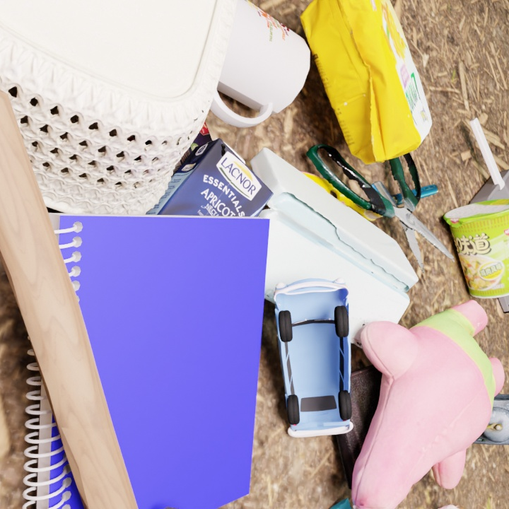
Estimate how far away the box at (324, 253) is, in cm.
58.2
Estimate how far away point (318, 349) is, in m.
0.493
